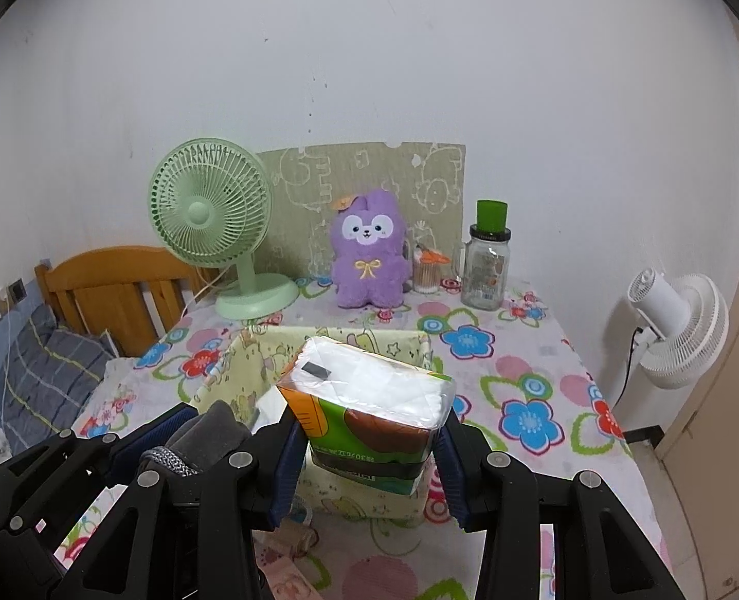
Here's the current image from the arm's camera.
If you measured from the camera, would the surface at [276, 292] or the surface at [141, 342] be closer? Format: JSON Answer: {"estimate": "surface at [276, 292]"}
Depth difference? the surface at [607, 344] vs. the surface at [469, 376]. Answer in centimetres. Format: JSON Answer: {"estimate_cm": 31.5}
I want to know how far the surface at [318, 587] is from the camera. Answer in centimetres. Format: JSON Answer: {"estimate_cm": 16.7}
Which of the surface at [472, 414] and the surface at [346, 237] is at the front, depth-wise? Format: JSON Answer: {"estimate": "surface at [472, 414]"}
In the actual world, the surface at [276, 292] is how far from the surface at [469, 376]? Answer in centimetres. Format: JSON Answer: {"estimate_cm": 38.2}
